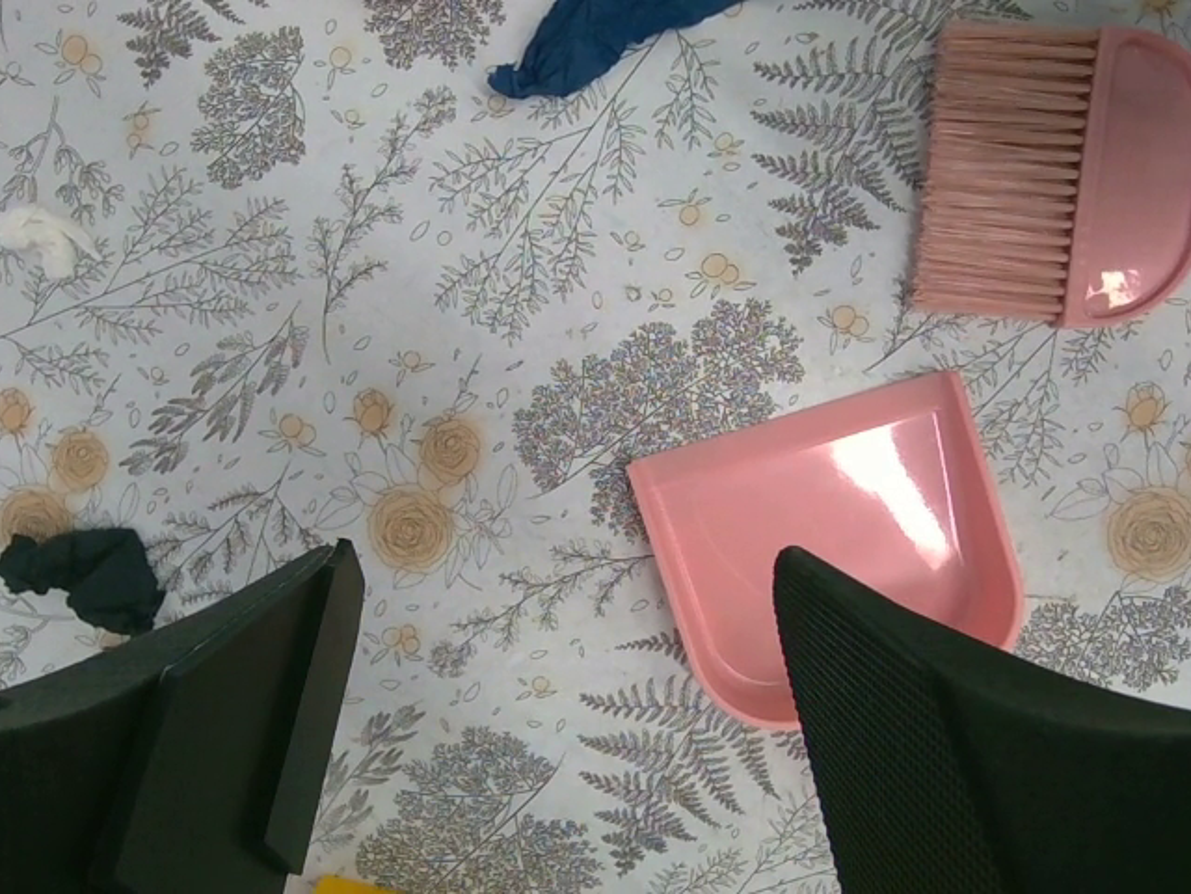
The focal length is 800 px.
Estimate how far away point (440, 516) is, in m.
0.365
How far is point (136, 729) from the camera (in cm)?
7.4
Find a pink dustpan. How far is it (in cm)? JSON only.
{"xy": [842, 522], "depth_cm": 35.2}
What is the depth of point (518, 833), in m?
0.376
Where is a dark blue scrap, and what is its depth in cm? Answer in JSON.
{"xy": [581, 38], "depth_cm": 33.4}
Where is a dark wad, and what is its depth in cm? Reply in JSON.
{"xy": [79, 568], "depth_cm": 36.6}
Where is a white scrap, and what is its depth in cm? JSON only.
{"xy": [41, 233], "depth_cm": 35.1}
